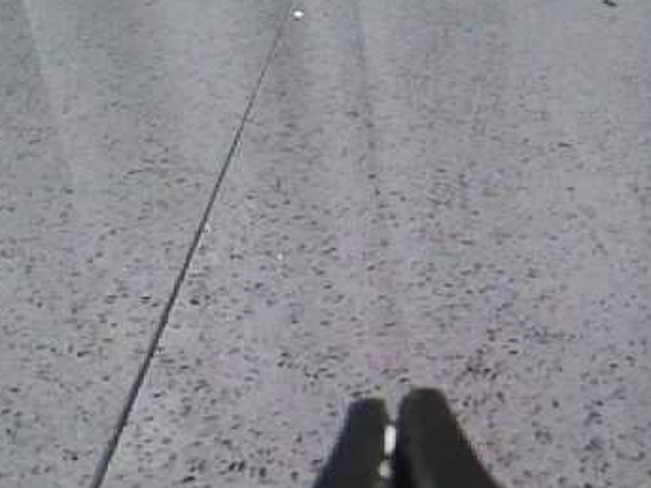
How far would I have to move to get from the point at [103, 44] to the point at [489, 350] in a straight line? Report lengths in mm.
Around 286mm
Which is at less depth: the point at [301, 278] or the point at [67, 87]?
The point at [301, 278]
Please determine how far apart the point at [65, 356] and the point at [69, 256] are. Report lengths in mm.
Around 50mm
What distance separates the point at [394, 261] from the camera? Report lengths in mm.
Around 275mm
